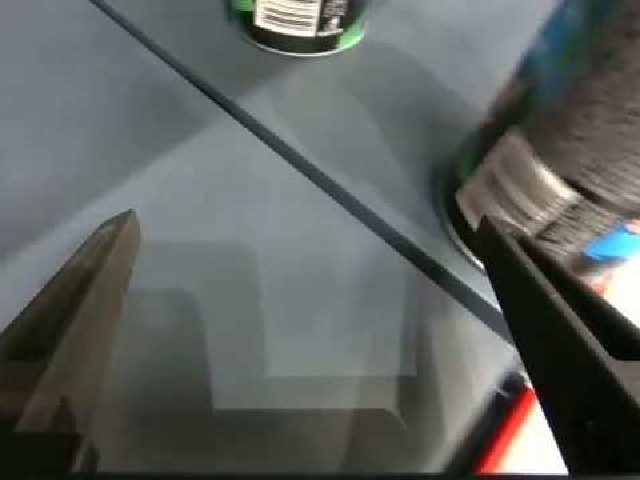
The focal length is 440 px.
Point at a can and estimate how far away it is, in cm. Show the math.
Pixel: (295, 27)
Opposite edges: (238, 28), (364, 28)
Apparent size = 364 - 238 = 126 px
Actual size ≈ 6.0 cm
Distance = focal length * actual size / apparent size = 440 * 6.0 / 126 = 21.0 cm
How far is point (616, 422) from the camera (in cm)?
7.6
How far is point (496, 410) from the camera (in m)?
0.133
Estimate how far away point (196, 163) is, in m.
0.170
